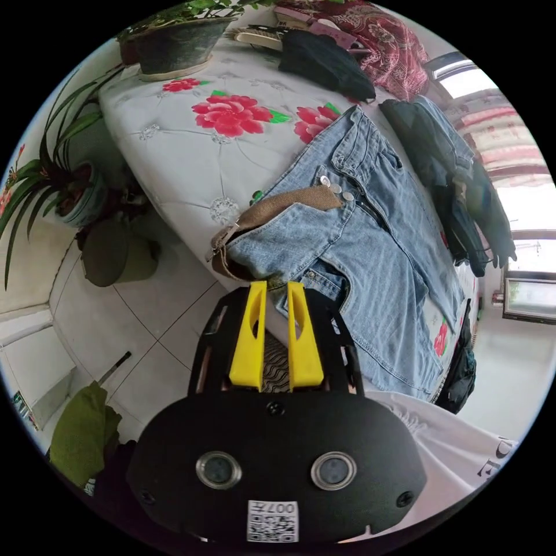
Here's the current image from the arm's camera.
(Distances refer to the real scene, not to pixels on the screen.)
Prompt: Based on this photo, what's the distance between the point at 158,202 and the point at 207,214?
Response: Roughly 0.075 metres.

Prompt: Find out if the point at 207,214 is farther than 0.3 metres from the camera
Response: No.

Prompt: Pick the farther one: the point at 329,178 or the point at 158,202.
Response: The point at 329,178.

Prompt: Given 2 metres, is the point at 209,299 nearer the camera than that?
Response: Yes.

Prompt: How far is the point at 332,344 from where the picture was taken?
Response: Roughly 0.076 metres.

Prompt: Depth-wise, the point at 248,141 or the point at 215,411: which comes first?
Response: The point at 215,411.

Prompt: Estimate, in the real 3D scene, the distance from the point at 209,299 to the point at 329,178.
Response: Roughly 0.919 metres.

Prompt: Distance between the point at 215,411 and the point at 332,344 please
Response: Roughly 0.060 metres.

